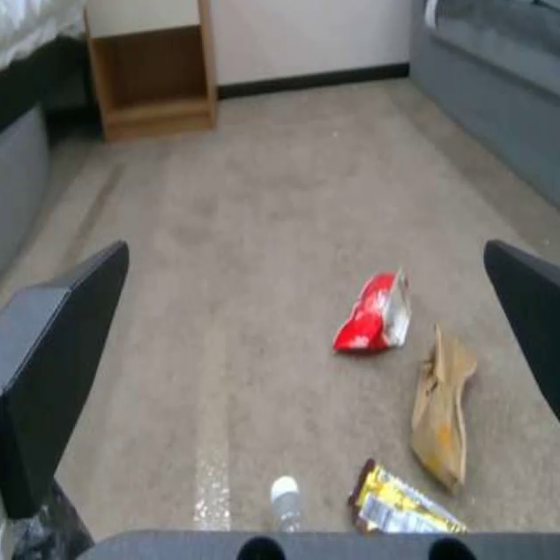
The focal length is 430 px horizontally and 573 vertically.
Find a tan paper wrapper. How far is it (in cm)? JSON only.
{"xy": [442, 407], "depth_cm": 52.8}
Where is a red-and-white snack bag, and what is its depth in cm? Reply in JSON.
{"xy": [372, 314], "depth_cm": 68.0}
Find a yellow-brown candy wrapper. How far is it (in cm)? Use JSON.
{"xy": [397, 504], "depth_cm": 48.7}
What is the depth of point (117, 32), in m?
1.439
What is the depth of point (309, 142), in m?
1.405
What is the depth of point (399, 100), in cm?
165.8
